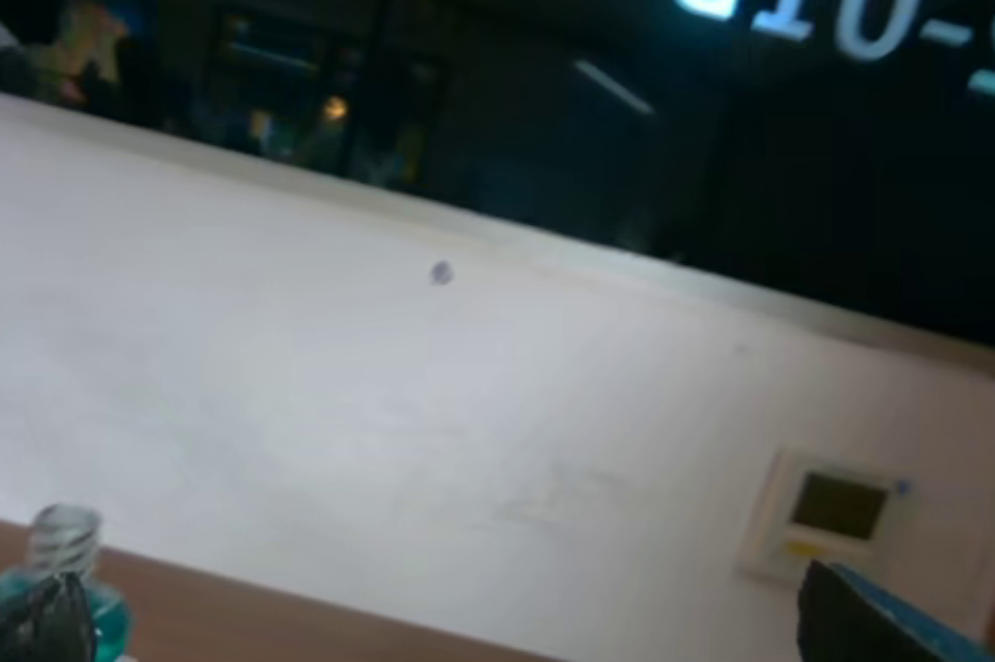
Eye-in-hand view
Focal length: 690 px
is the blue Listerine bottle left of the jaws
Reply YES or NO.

YES.

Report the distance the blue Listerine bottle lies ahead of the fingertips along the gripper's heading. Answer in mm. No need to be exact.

195 millimeters.

